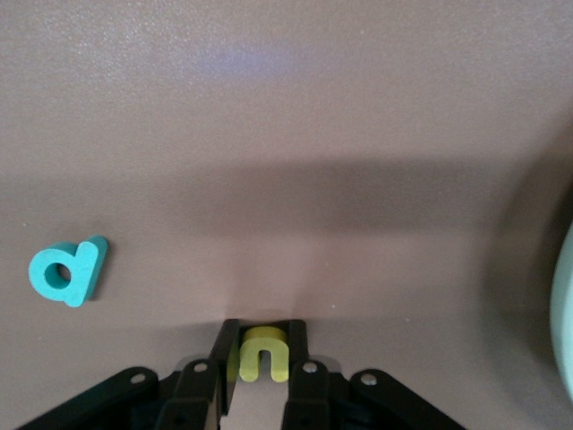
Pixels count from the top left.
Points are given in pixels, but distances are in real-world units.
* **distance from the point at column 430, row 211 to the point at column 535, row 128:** 5.0 centimetres
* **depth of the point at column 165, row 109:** 13.2 centimetres
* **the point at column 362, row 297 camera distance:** 15.3 centimetres
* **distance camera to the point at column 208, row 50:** 12.7 centimetres
